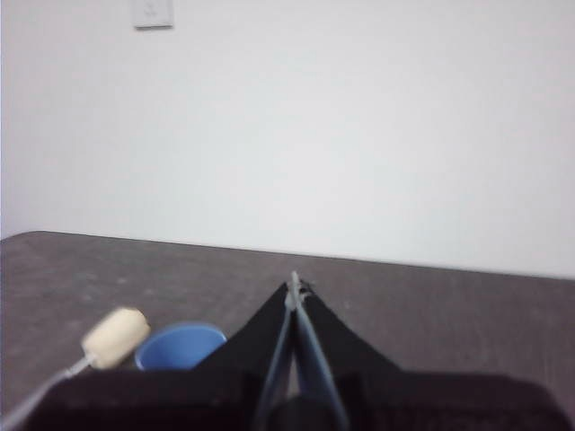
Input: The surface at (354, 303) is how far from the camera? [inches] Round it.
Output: 26in
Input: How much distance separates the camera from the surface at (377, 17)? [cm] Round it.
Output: 68cm
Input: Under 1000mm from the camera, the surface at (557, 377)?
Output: yep
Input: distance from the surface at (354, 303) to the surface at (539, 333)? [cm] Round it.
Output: 27cm
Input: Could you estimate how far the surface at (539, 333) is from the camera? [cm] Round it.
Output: 58cm
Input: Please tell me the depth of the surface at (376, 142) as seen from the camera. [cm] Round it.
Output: 74cm
